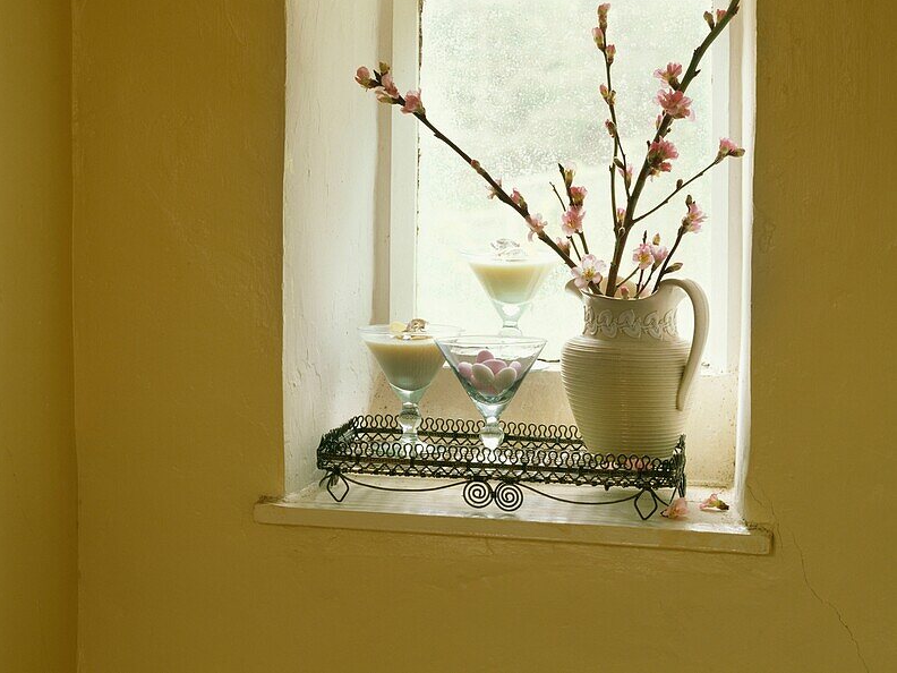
Q: check: width of the ribbed ceramic pitcher @ 634,369 < 0.2 metres? (Y/N)
A: Y
Q: Of the window sill @ 519,522 and the white window recess @ 382,199, which has the smaller depth? Reply in plain English.
A: The window sill is nearer the lens.
Q: wondering how long the window sill @ 519,522 is
(in m) Reply in plain English.
A: around 0.53 metres
Q: Guess the length of the martini glass @ 408,365. (in m) Reply in plain English.
A: That's around 0.14 metres.
Q: How much length does the wire tray @ 495,466 have? (in m) Reply in plain English.
A: My estimate is 0.40 metres.
